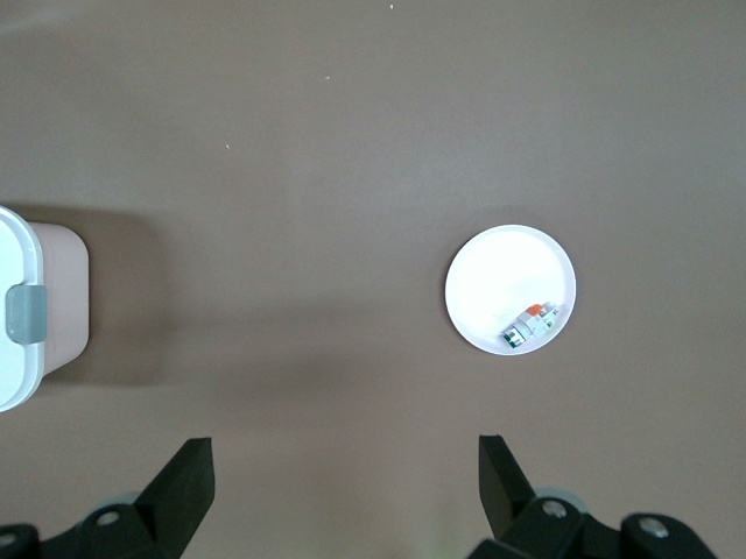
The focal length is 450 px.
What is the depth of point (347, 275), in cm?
64.8
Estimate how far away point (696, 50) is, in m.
0.617
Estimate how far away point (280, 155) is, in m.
0.631
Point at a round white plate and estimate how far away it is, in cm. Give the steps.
Location: (511, 268)
Edge pixels: (445, 289), (575, 289)
Span in the image = 575 - 445 = 130 px
Physical span ≈ 18.3 cm
Distance from the camera = focal length * physical span / span in the image = 450 * 18.3 / 130 = 63.3 cm
